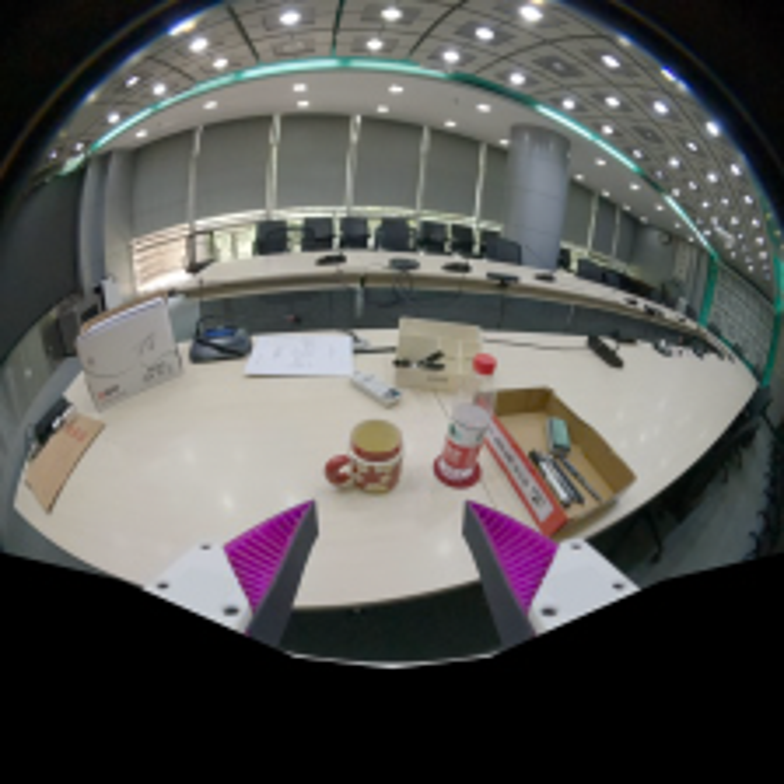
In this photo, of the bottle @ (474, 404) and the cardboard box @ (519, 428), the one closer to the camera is the bottle.
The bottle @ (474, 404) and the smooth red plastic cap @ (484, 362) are 6.4 cm apart.
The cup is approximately 9.7 cm in width.
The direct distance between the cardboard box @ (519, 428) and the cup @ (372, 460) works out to 37.8 cm.
